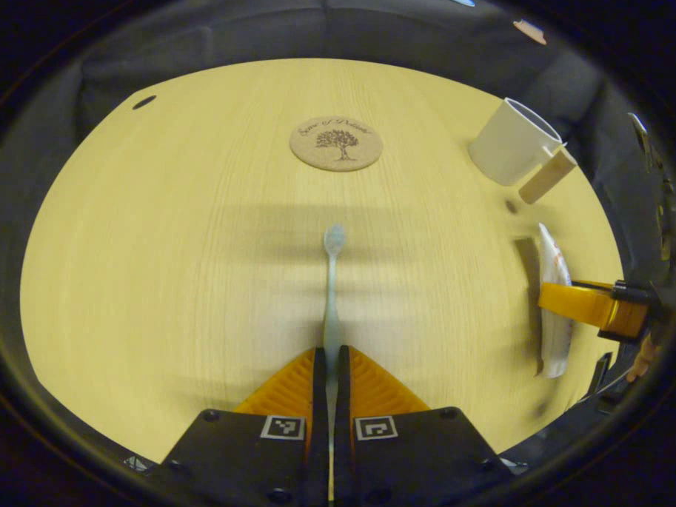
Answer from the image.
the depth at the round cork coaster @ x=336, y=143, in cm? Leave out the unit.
23.4
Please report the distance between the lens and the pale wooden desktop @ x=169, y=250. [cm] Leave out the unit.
17.1
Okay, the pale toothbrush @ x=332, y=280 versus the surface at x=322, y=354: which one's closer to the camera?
surface at x=322, y=354
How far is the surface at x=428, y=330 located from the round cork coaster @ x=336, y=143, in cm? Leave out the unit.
22.7
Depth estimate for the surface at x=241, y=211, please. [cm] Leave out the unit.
19.2
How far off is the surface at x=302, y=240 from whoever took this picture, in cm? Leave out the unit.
18.6
